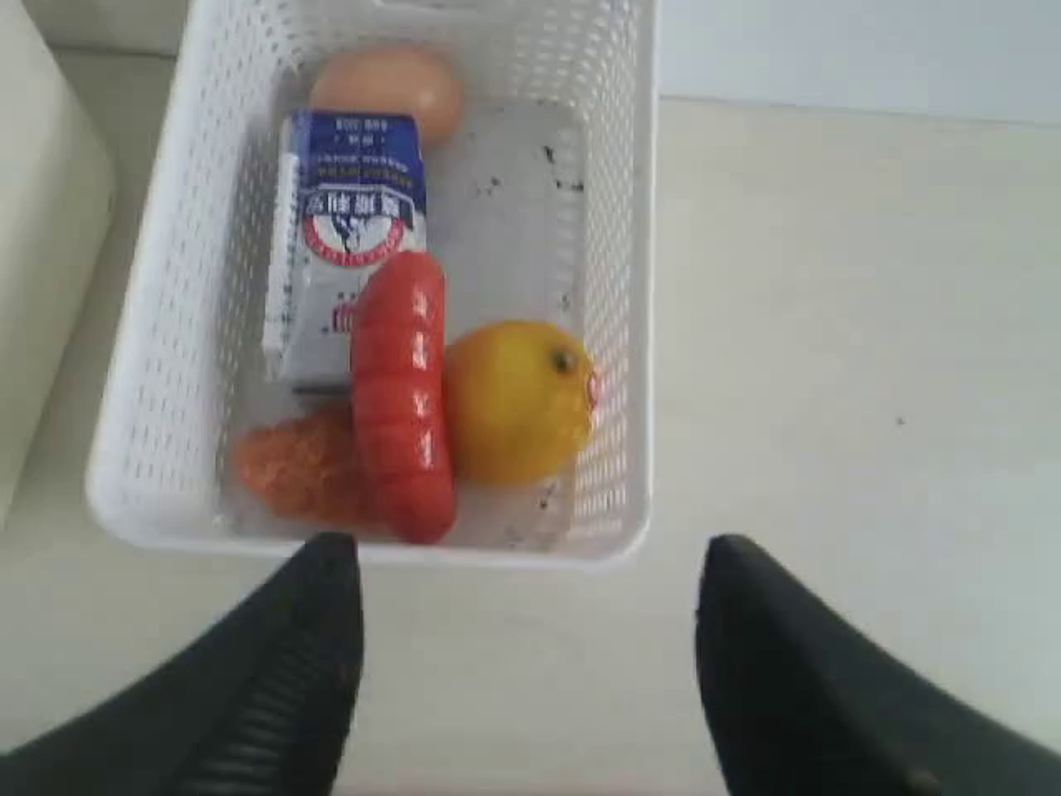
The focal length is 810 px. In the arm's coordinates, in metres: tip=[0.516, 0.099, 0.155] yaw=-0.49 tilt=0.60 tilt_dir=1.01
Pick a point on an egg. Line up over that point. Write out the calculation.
Egg: at (385, 87)
Spot straight below the gripper: (494, 577)
Gap right in the image: about -0.046 m
Gap up in the image: about 0.175 m
Image right, in the arm's axes = (cos(yaw), sin(yaw)) = (cos(-0.49), sin(-0.49)) = (0.882, -0.471)
Image up, in the arm's axes = (-sin(yaw), cos(yaw)) = (0.471, 0.882)
Move = gap right * image right + gap up * image up = -0.046 * (0.882, -0.471) + 0.175 * (0.471, 0.882) = (0.042, 0.176) m
New position = tip + move = (0.516, 0.099) + (0.042, 0.176) = (0.558, 0.275) m
Length of the move = sqrt(0.042^2 + 0.176^2) = 0.181 m
Lined up to begin with (within 0.02 m)? 0.181 >= 0.02, so no
